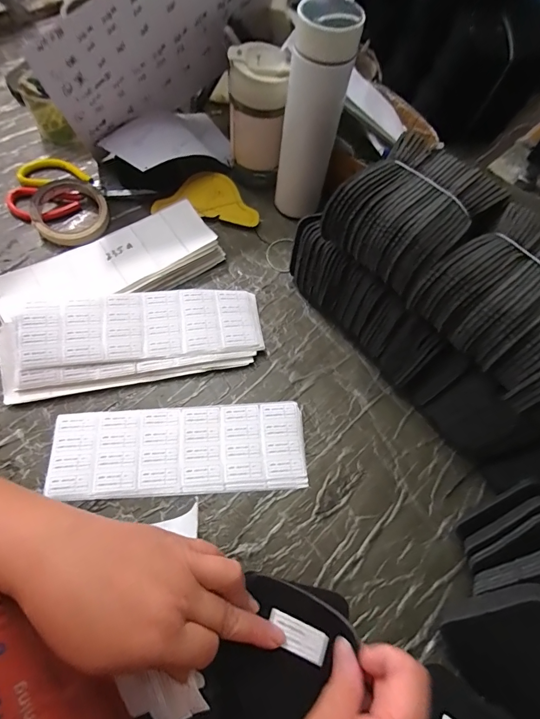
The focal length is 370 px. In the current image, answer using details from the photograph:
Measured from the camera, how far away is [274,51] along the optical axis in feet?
1.467

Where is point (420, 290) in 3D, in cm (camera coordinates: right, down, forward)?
(13.2, -6.1, 32.9)

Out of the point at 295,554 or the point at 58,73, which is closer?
the point at 295,554

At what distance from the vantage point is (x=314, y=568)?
1.152 feet

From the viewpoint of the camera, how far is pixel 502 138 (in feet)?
2.066

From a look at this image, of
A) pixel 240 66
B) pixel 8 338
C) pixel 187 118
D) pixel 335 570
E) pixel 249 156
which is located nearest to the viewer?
pixel 335 570

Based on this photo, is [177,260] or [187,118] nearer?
[177,260]

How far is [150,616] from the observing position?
21.8 cm

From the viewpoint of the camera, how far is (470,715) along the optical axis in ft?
0.875

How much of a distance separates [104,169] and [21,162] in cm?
11.7

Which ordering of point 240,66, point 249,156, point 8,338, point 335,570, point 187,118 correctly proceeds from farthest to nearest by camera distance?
point 187,118 > point 249,156 > point 240,66 > point 8,338 > point 335,570

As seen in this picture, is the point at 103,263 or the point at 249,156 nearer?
the point at 103,263

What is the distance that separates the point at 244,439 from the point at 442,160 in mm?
336

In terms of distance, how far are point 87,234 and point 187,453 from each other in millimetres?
318

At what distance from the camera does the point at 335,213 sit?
0.353 metres

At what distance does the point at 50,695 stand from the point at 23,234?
0.493 m

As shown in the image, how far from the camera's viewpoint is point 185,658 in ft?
0.739

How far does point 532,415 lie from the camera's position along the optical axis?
308 mm

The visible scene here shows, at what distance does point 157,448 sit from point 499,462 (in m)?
0.349

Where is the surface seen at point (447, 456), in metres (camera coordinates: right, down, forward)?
(0.194, 0.106, 0.409)

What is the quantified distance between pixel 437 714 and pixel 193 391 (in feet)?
1.104

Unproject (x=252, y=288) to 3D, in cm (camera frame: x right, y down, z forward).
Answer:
(-2.3, -9.2, 48.7)

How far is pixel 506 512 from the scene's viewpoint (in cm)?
33.8
